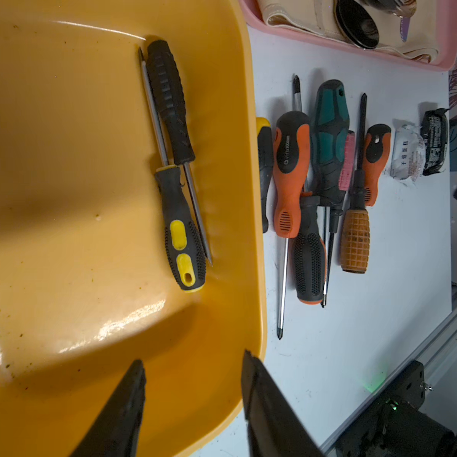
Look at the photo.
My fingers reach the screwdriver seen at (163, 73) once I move 1.9 centimeters to the left, 9.4 centimeters up and 12.0 centimeters forward.
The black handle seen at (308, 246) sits 17.2 centimeters from the gripper's fingertips.
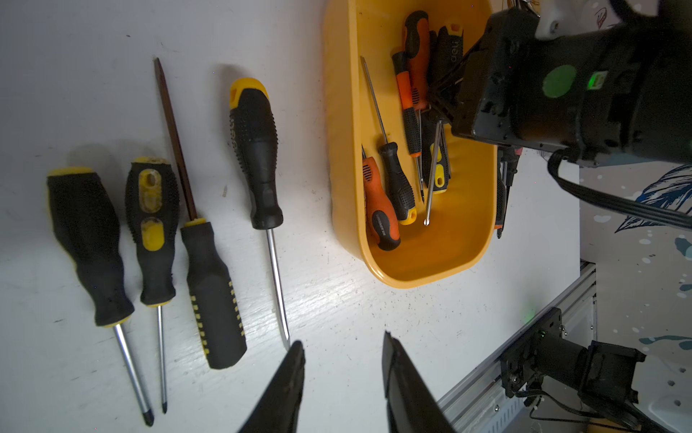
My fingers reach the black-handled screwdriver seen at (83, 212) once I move 13.2 centimeters to the left, 3.3 centimeters up and 4.6 centimeters forward.
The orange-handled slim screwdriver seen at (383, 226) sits 13.2 centimeters from the gripper's fingertips.
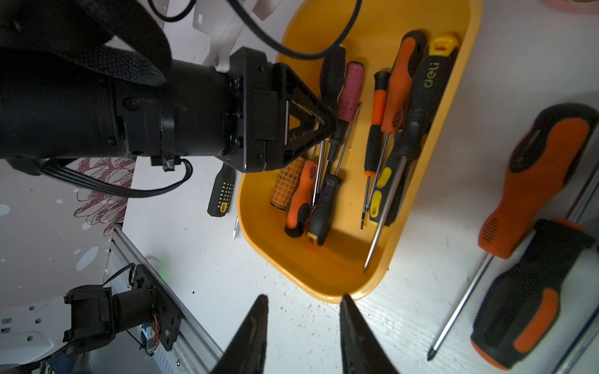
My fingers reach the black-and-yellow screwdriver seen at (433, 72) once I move 9.7 centimeters to the right, 8.9 centimeters up and 11.0 centimeters forward.
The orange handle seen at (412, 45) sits 21.2 centimeters from the gripper's fingertips.
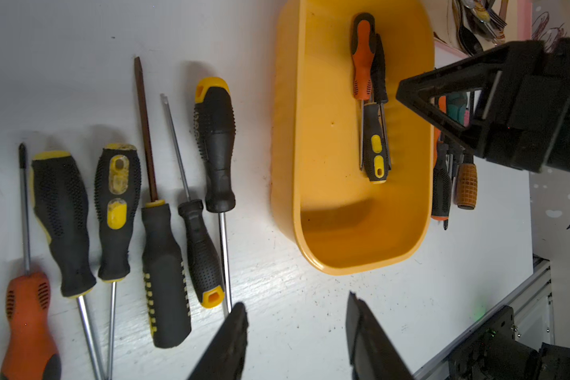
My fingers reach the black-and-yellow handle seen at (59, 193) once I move 13.5 centimeters to the left, 0.4 centimeters up and 6.5 centimeters forward.
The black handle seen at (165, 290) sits 12.5 centimeters from the gripper's fingertips.
